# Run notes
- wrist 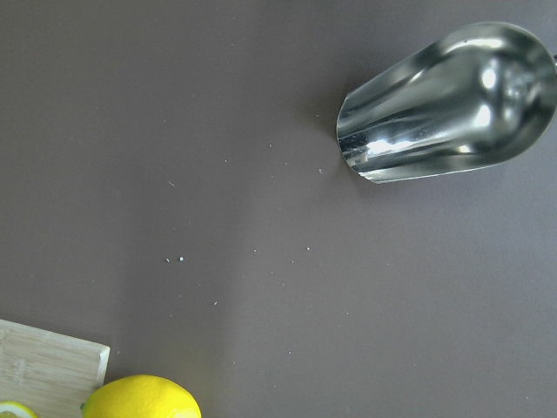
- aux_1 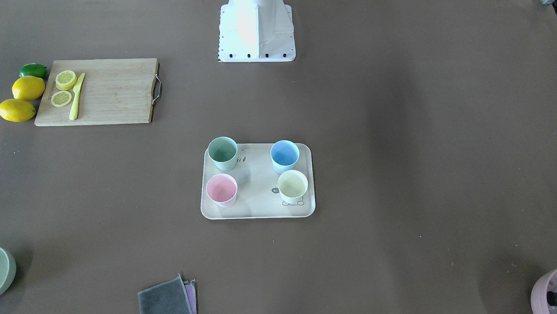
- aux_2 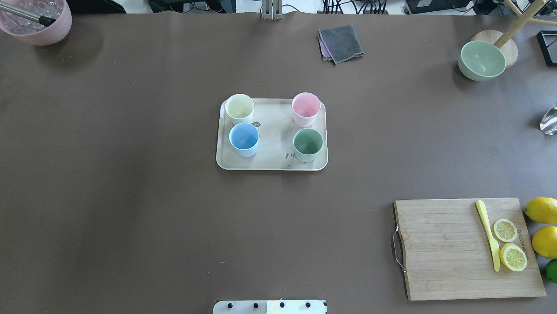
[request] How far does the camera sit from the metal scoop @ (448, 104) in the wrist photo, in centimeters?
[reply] 29.3 cm
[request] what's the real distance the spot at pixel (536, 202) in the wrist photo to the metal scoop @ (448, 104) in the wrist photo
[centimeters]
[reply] 11.3 cm
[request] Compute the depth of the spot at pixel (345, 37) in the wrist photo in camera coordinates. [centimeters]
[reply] 31.5 cm
